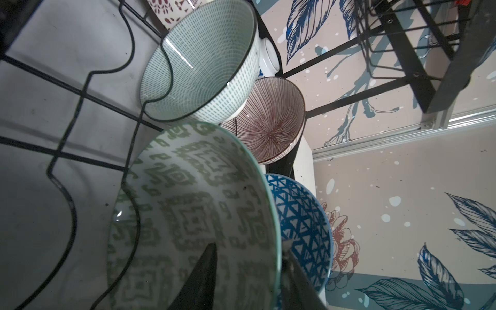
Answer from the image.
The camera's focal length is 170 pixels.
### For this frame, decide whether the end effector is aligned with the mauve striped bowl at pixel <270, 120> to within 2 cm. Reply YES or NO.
NO

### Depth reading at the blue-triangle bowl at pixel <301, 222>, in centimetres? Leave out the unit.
18.7

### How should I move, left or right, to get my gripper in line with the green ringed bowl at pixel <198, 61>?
left

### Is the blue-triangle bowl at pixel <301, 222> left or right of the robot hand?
right

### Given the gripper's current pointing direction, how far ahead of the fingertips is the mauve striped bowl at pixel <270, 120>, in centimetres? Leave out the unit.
19.1

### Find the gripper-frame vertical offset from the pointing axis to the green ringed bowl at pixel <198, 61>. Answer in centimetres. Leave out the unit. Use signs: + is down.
-8.5

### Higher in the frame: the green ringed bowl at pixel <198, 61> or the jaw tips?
the green ringed bowl at pixel <198, 61>

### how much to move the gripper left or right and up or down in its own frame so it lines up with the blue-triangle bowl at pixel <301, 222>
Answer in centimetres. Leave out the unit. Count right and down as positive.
(6.0, 5.9)

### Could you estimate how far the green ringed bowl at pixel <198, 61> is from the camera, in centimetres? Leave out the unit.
17.3

